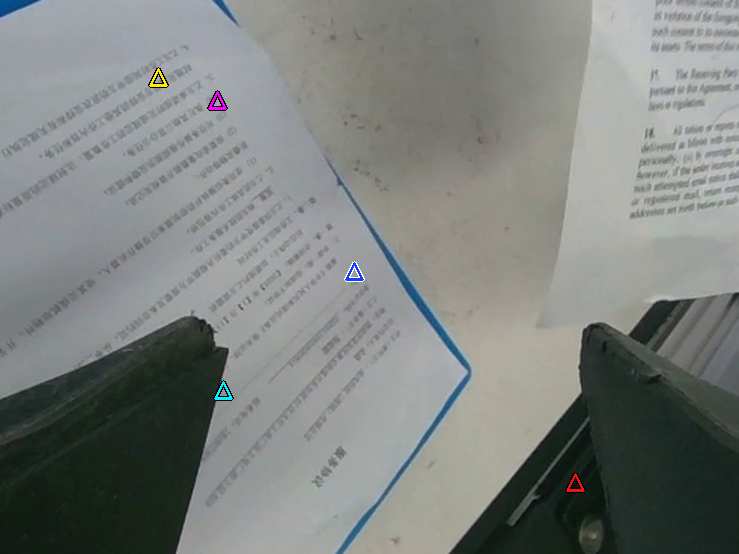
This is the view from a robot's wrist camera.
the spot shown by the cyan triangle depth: 329 millimeters
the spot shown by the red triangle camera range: 496 millimeters
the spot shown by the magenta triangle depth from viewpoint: 338 millimeters
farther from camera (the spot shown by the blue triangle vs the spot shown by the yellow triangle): the spot shown by the blue triangle
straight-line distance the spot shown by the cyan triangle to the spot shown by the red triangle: 303 millimeters
